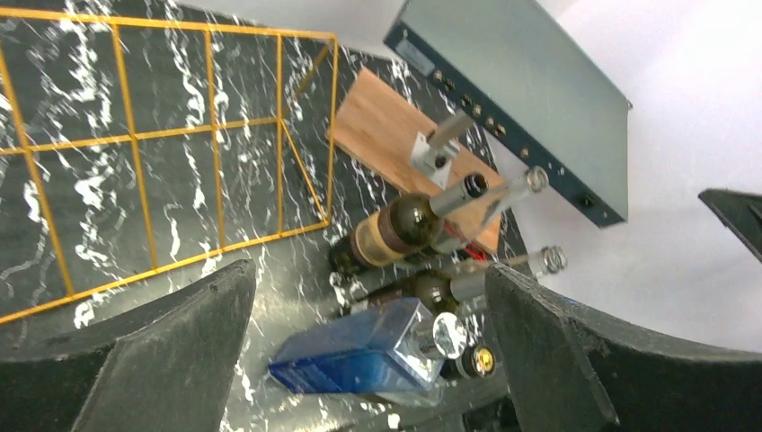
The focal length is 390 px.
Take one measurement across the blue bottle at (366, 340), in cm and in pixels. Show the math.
Actual size ≈ 7.5 cm
Endpoints: (366, 309), (367, 392)
Size in the image = sqrt((367 - 366)^2 + (392 - 309)^2) = 83 px
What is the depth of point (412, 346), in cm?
30.8
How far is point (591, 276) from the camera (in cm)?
84.5
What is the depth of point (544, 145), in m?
0.511
